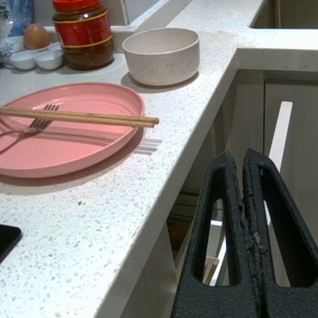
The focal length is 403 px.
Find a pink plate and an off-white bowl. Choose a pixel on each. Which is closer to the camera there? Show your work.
Pink plate: at (57, 132), depth: about 49.4 cm
Off-white bowl: at (160, 56), depth: about 55.7 cm
Compare the depths: 49.4 < 55.7
Closer to the camera: pink plate
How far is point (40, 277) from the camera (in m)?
0.320
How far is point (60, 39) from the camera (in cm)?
64.6
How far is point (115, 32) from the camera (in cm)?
70.2
